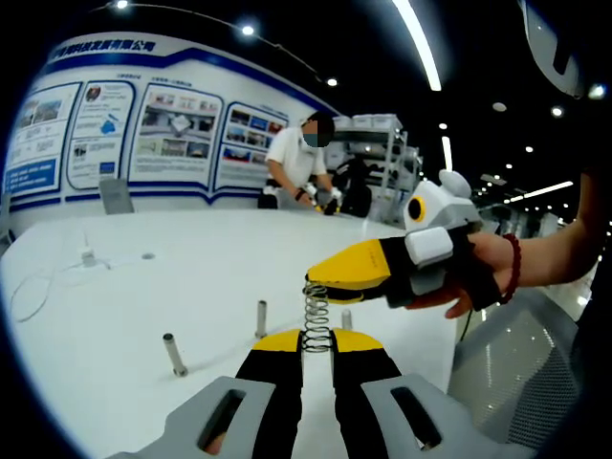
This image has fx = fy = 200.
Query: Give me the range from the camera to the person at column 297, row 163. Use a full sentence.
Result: In this image, the depth of the person at column 297, row 163 is roughly 152 cm.
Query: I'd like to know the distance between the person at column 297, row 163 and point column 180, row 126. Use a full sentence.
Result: Going straight from the person at column 297, row 163 to point column 180, row 126 covers 137 cm.
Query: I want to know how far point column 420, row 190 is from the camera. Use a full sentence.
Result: Point column 420, row 190 lies at roughly 18 cm from the camera.
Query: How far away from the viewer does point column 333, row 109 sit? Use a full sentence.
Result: The camera sees point column 333, row 109 at a depth of 324 cm.
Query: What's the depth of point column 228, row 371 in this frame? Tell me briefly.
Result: Point column 228, row 371 sits 18 cm from the camera.
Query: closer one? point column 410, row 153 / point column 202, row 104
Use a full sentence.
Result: Measured from the camera, the closer of point column 410, row 153 and point column 202, row 104 is point column 202, row 104.
